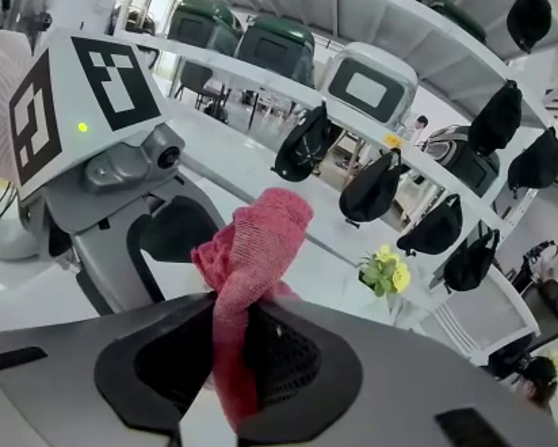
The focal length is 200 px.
If you measured straight from the spot at pixel [329, 140] to the red cloth at [251, 243] with a ruler, what would you get? Answer: 630mm
If you measured straight from the spot at pixel [198, 317] to the spot at pixel [53, 198] with a ruler, what would you get? Answer: 84mm
If you measured straight from the spot at pixel [331, 248] to the spot at pixel [358, 237] with a ruler, what would you get? Answer: 246mm
If you measured straight from the spot at pixel [363, 240] to the spot at pixel [103, 169] with a ruler, what would you get? Answer: 985mm
Give me the range from the camera to the spot at pixel [53, 198]. Answer: 55mm
Now determine: the spot at pixel [103, 169] or the spot at pixel [331, 248], which is farther from the camera? Answer: The spot at pixel [331, 248]
For my depth test, please say which of the spot at pixel [363, 240] and the red cloth at [251, 243] is the farther object. Answer: The spot at pixel [363, 240]
